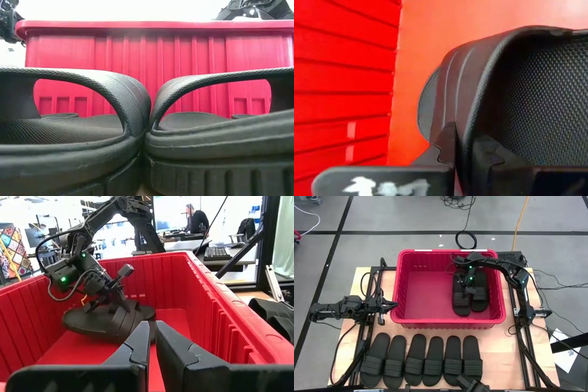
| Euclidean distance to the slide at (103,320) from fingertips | 38.6 cm |
